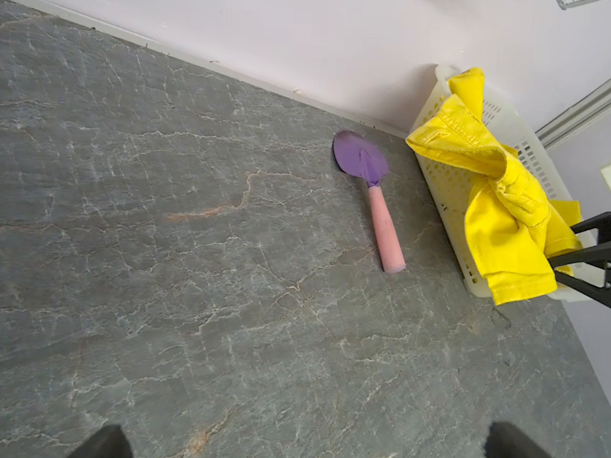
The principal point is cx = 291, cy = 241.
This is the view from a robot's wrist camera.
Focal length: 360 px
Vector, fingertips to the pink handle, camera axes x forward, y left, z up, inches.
(12.8, -4.3, 1.2)

